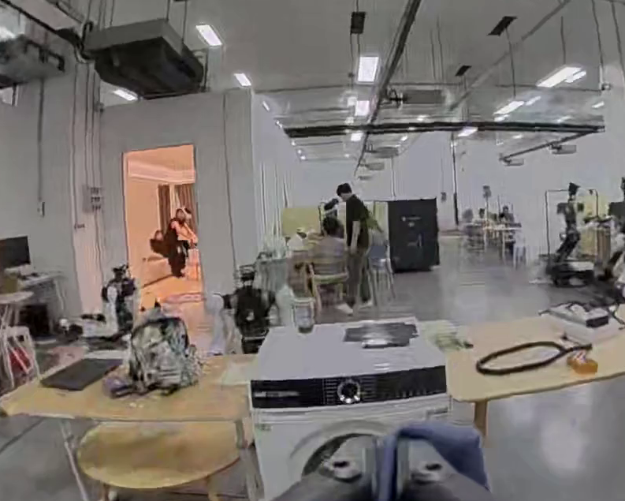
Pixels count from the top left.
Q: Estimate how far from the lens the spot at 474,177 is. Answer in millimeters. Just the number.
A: 7860
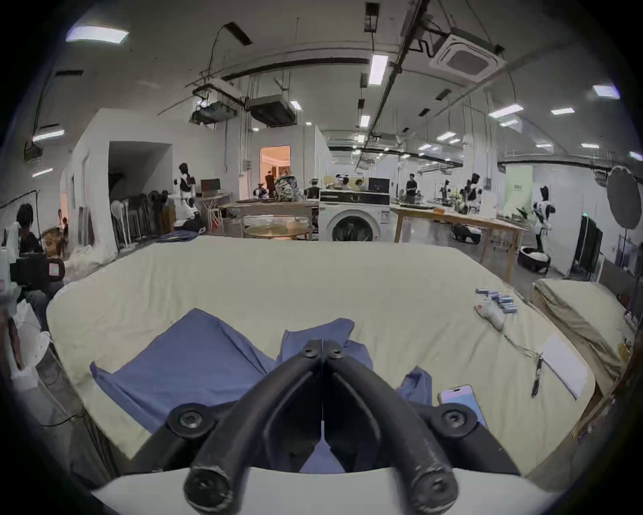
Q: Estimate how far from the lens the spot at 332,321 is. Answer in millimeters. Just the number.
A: 454
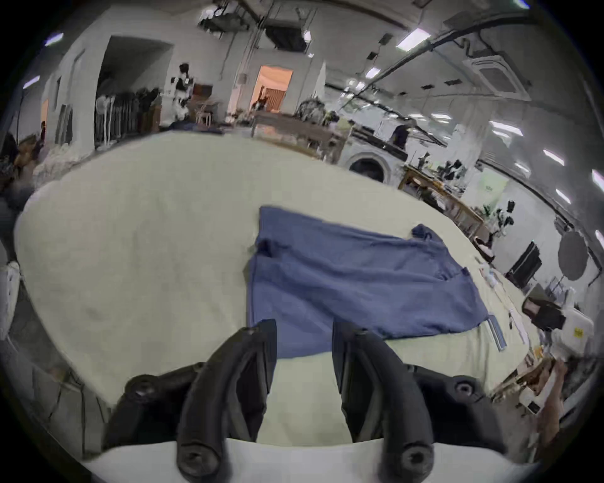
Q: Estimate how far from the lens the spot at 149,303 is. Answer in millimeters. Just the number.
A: 152
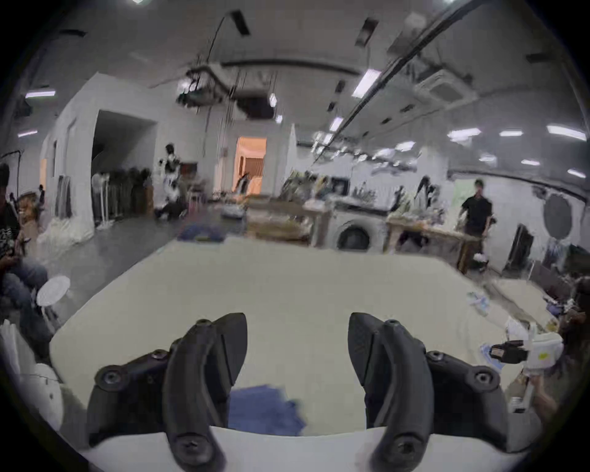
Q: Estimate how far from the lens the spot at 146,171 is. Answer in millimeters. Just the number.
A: 2892
